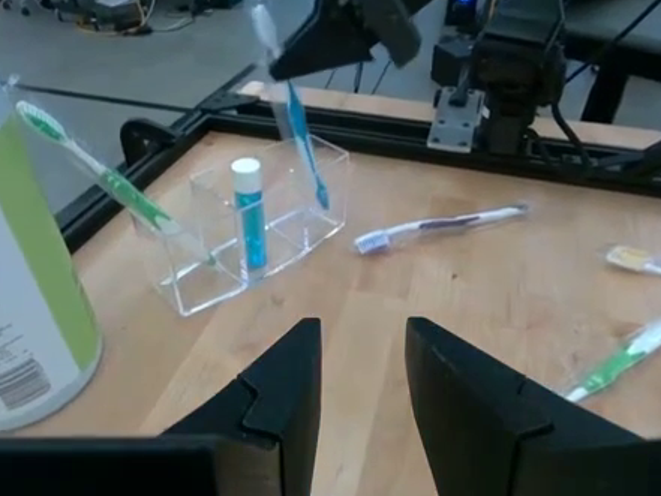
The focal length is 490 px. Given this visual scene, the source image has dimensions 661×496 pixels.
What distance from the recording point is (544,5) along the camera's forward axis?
1.553 ft

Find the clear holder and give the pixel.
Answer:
(260, 252)

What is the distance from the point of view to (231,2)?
4.37 meters

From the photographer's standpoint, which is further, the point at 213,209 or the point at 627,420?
the point at 213,209

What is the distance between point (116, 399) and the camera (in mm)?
317

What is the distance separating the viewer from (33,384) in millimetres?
285

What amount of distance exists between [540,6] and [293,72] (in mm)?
277

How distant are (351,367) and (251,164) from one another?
6.72 inches

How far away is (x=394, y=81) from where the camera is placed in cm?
312.6

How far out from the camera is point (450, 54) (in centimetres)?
290.8

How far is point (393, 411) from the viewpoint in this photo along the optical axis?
31.4 cm

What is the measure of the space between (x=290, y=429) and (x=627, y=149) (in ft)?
2.04

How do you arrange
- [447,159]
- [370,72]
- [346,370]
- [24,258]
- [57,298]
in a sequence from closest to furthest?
[24,258], [57,298], [346,370], [447,159], [370,72]

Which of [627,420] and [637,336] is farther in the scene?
[637,336]

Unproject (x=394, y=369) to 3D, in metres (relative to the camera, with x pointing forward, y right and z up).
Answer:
(0.340, 0.045, -0.085)

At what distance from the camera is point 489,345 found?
358 millimetres

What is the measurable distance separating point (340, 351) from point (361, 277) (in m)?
0.08

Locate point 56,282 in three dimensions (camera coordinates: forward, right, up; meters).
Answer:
(0.278, -0.161, -0.020)
